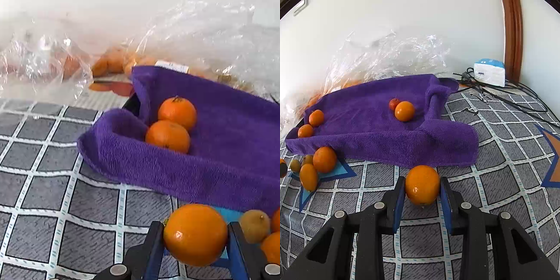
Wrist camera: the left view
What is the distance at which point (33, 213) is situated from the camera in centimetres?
14.2

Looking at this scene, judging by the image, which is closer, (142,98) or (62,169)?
(62,169)

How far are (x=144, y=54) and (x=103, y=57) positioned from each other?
70 millimetres

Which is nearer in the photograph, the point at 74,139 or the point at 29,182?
the point at 29,182

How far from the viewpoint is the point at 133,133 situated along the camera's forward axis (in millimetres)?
196

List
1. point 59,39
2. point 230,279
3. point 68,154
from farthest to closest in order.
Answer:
point 59,39, point 68,154, point 230,279

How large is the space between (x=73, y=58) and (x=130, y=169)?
205 mm

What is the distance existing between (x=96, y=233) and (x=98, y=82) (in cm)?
25.3

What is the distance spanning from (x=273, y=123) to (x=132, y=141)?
257 millimetres

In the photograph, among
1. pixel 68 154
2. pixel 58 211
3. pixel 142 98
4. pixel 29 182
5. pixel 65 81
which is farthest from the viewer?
pixel 65 81

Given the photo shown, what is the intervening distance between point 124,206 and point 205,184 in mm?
64

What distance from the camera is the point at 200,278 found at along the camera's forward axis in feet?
0.387

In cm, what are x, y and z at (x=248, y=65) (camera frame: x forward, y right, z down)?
(37.1, 19.7, -15.1)

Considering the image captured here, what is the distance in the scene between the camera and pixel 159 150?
16.3 cm

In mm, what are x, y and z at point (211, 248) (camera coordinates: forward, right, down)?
(88, 31, 49)

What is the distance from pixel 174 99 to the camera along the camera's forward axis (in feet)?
0.756

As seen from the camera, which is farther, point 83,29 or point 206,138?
point 83,29

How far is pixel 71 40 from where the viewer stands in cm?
30.6

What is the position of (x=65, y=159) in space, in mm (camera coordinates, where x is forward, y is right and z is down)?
(189, -67, 15)

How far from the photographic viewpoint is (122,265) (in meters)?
0.075

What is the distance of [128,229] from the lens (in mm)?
146

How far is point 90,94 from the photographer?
0.309 metres

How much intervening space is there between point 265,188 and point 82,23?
0.454 m
